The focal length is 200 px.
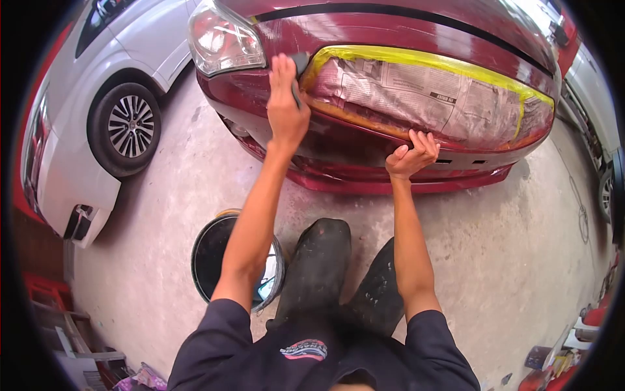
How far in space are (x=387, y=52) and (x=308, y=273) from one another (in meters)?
0.506

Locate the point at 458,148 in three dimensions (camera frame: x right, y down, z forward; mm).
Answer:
(338, -123, 385)

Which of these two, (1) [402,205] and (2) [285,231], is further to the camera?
(2) [285,231]

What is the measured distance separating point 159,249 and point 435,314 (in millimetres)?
1347

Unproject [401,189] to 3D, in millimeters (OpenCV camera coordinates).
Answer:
(200, -25, 457)

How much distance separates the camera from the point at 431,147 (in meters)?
0.378

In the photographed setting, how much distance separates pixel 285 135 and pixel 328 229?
285 mm

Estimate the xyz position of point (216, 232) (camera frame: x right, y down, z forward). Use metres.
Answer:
(-0.351, 0.113, 0.628)

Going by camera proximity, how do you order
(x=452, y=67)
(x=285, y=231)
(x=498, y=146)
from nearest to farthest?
(x=452, y=67) < (x=498, y=146) < (x=285, y=231)

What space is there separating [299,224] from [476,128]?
775 millimetres

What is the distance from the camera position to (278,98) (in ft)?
1.040

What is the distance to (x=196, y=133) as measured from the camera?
4.071 ft

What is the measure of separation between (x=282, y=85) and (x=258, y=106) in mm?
127

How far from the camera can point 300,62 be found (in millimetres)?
293

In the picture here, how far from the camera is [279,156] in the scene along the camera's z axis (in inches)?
14.20

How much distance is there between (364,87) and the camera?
301 mm

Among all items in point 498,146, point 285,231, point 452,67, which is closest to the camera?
point 452,67

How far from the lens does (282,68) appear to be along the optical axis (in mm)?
302

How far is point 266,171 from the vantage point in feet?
1.175

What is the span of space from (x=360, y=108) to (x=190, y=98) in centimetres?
169.4

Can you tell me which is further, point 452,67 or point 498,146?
point 498,146

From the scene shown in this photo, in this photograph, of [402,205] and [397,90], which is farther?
[402,205]

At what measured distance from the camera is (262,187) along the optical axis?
35.0 cm
